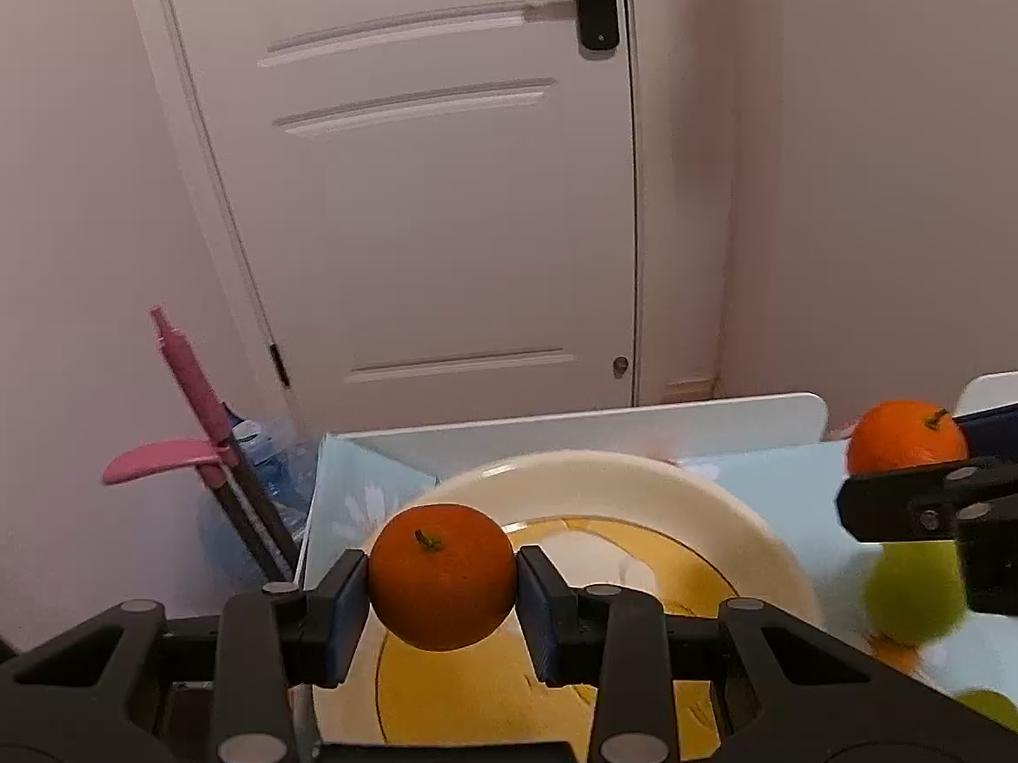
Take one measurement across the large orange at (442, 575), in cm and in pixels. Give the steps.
Actual size ≈ 3.3 cm
Edges: (442, 503), (442, 650)
Size in the image = 650 − 503 = 147 px
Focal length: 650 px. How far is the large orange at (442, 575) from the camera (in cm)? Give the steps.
Distance from the camera = focal length × actual size ÷ size in the image = 650 × 3.3 ÷ 147 = 14.6 cm
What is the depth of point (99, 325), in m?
0.82
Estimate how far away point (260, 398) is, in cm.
139.6
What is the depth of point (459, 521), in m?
0.14
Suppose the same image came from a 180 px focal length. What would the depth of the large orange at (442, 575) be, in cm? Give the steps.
Distance from the camera = focal length × actual size ÷ size in the image = 180 × 3.3 ÷ 147 = 4.0 cm
